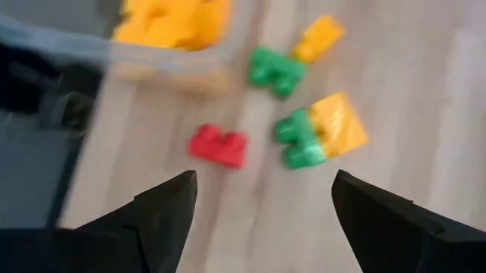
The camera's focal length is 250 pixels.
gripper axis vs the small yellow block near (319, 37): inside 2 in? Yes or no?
no
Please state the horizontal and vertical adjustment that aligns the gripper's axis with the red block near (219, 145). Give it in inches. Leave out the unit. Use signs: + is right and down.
-1.5, +1.9
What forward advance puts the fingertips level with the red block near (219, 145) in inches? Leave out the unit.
6.0
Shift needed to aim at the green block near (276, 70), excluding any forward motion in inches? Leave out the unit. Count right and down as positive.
+1.0, -1.2
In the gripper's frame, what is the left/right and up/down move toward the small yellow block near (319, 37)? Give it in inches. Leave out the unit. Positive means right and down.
+2.9, -2.5
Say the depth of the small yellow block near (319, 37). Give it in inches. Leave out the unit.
10.9
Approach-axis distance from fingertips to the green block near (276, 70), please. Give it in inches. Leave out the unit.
7.5
